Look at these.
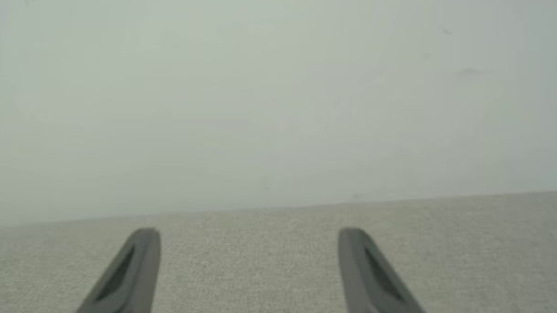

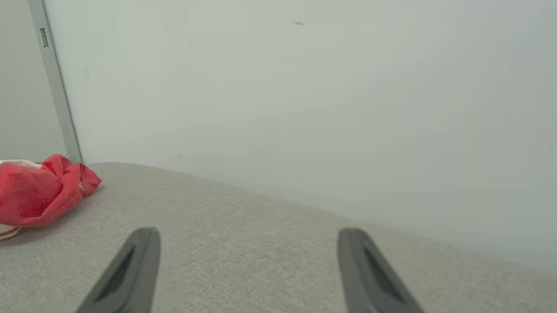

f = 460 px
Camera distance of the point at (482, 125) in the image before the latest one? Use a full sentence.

Measured from the camera, the point at (482, 125) in the image before the latest one is 59.9cm away.

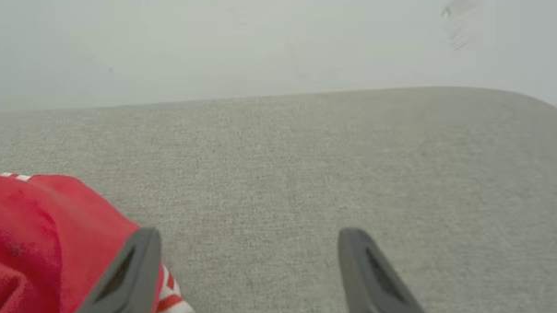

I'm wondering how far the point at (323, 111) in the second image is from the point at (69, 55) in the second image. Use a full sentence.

The vector from the point at (69, 55) in the second image to the point at (323, 111) in the second image has a length of 60.1cm.

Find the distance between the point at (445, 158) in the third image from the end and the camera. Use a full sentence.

The estimated depth of the point at (445, 158) in the third image from the end from the camera is 61.9cm.

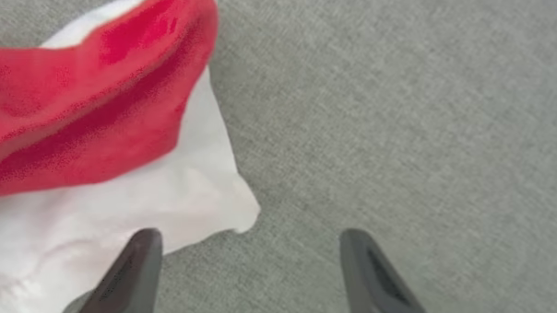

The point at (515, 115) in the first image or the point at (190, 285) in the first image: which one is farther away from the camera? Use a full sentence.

Between the point at (515, 115) in the first image and the point at (190, 285) in the first image, the greater distance from the camera belongs to the point at (515, 115) in the first image.

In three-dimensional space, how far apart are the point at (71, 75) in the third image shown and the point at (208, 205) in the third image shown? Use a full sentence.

The 3D distance between the point at (71, 75) in the third image shown and the point at (208, 205) in the third image shown comes to 40.5cm.

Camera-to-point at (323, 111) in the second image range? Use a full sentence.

The image puts the point at (323, 111) in the second image at a depth of 62.5cm.

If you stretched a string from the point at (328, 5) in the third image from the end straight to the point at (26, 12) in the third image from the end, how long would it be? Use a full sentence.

The point at (328, 5) in the third image from the end and the point at (26, 12) in the third image from the end sit about 64.6cm from each other.

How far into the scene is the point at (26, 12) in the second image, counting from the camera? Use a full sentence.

The distance between the camera and the point at (26, 12) in the second image comes out to 88.9cm.

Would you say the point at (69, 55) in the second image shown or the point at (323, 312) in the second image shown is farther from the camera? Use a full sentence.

For the point at (69, 55) in the second image shown versus the point at (323, 312) in the second image shown, the deeper object is the point at (69, 55) in the second image shown.

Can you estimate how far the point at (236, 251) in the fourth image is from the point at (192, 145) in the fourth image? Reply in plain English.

Straight-line distance, the point at (192, 145) in the fourth image to the point at (236, 251) in the fourth image: 3.9cm.

